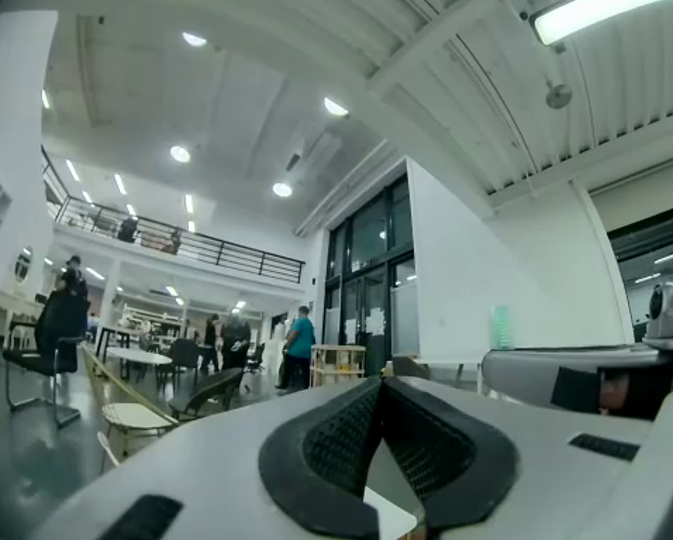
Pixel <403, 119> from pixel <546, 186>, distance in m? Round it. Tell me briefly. Roughly 1.8 meters in a straight line.
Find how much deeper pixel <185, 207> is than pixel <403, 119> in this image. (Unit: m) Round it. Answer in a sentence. I'd say 4.3 meters.
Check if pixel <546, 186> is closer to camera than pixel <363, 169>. Yes
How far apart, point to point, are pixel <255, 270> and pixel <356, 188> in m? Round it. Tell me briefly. 3.7 meters or so.
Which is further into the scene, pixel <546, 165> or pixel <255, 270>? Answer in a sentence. Pixel <255, 270> is the farther one.
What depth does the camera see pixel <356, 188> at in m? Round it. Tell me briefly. 5.0 meters from the camera.
